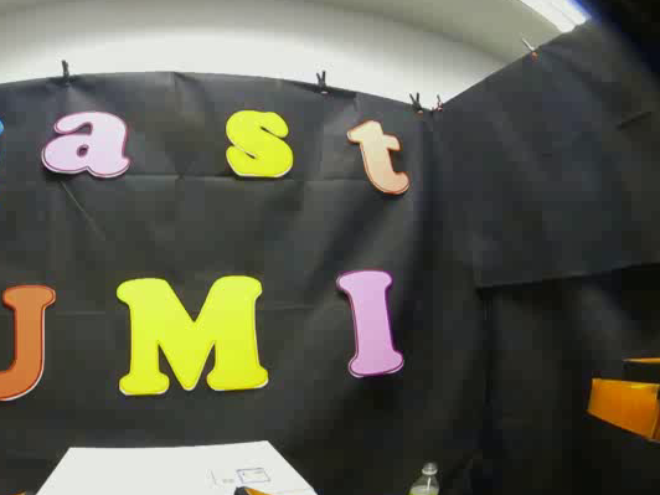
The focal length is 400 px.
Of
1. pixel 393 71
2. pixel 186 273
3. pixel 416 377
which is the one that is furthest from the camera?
pixel 393 71

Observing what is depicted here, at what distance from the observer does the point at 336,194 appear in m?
1.094

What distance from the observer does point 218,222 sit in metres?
0.932

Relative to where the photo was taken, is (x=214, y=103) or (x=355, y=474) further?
(x=214, y=103)

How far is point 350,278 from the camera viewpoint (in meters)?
1.006

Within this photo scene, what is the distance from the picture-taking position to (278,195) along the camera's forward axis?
102.7 centimetres

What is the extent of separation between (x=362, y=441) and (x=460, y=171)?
894mm

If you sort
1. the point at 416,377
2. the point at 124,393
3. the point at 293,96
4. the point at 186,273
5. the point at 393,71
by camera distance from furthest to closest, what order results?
1. the point at 393,71
2. the point at 293,96
3. the point at 416,377
4. the point at 186,273
5. the point at 124,393

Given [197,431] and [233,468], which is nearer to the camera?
[233,468]

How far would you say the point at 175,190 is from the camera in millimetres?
903

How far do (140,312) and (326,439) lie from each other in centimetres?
56.6

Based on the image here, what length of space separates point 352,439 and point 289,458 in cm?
17.3

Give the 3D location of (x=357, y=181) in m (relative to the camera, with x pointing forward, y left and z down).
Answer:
(1.131, -0.091, -0.209)

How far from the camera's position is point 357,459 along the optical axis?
88.5 centimetres

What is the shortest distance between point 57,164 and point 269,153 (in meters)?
0.550

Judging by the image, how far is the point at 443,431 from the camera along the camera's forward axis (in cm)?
100.9

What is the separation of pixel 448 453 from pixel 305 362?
0.570 metres

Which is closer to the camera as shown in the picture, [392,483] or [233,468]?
[233,468]

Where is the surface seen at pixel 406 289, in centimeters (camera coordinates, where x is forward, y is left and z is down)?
(107.0, -21.2, 11.6)

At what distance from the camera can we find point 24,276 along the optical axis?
2.184 ft

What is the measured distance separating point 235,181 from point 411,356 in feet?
2.229

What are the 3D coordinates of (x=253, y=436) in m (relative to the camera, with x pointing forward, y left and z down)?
(0.795, 0.145, 0.479)

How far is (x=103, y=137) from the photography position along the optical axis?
85.6 cm
